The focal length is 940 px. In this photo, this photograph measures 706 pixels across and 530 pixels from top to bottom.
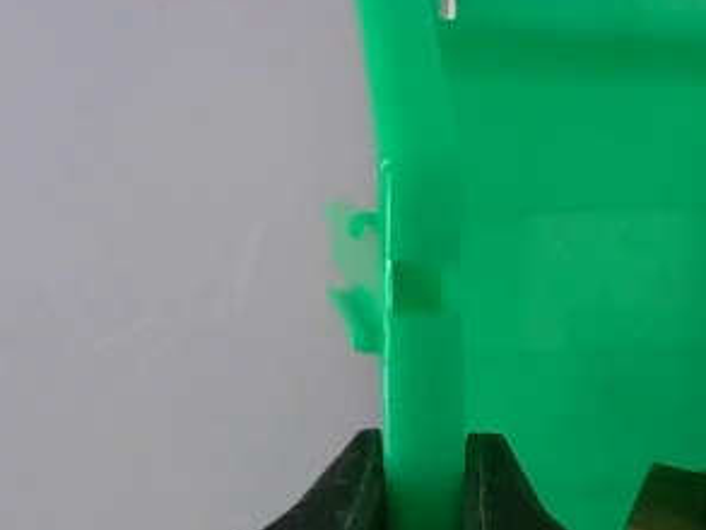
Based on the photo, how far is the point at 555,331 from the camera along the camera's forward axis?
0.664ft

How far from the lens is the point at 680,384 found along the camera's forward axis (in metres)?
0.204

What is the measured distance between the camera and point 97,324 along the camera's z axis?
2.057ft

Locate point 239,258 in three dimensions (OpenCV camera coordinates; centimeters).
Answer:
(-7.4, -0.3, 64.9)

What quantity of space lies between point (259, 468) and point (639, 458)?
0.455m

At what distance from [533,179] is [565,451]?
6.1cm

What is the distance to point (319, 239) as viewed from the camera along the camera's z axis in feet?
2.171

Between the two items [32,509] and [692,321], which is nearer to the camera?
[692,321]

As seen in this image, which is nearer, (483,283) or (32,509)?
(483,283)

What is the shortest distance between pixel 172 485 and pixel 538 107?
486 mm

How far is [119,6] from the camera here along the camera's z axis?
0.657m

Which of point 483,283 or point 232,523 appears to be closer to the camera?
point 483,283

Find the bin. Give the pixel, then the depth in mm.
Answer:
[654,169], 199 mm

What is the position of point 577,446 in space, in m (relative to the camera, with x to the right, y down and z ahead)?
(0.050, 0.041, 0.205)

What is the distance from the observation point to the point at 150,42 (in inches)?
25.89

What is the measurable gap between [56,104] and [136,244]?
10.2cm

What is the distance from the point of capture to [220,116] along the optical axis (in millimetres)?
660

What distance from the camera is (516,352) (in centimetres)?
20.2
